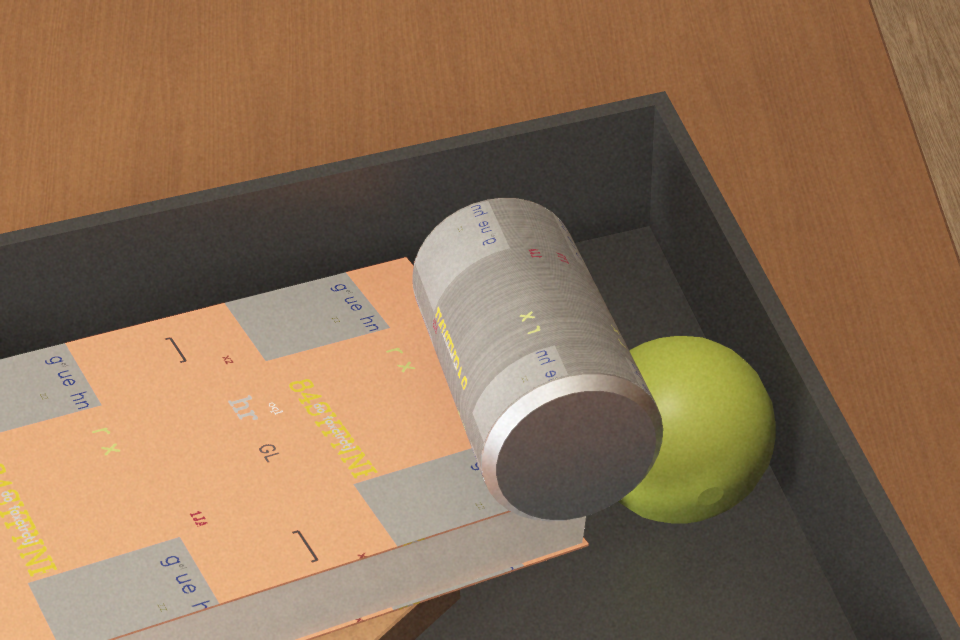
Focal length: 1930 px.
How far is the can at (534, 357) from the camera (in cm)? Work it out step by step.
Actual span ≈ 6.4 cm
Edge pixels: (453, 398), (612, 319)
Apparent span = √((612 − 453)² + (398 − 319)²) = 178 px
Distance from the camera = focal length × actual span ÷ apparent span = 1930 × 6.4 ÷ 178 = 69.4 cm
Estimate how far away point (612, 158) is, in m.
0.841
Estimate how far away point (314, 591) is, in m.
0.672
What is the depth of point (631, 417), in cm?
66.7
